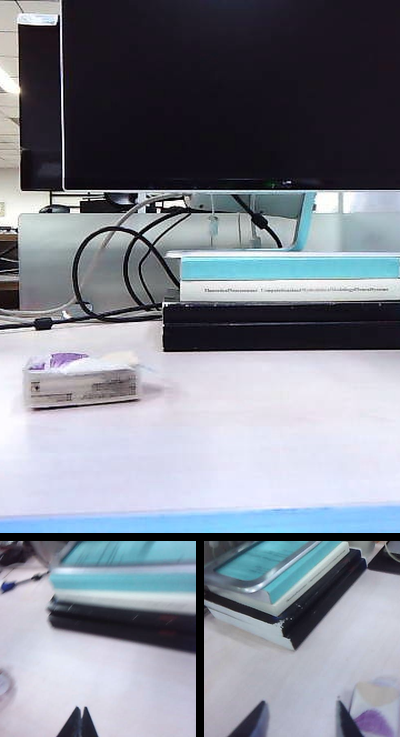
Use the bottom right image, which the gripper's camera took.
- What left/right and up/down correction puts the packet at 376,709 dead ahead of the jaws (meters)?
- Right by 0.067 m, then down by 0.129 m
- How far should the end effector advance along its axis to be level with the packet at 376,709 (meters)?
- 0.105 m
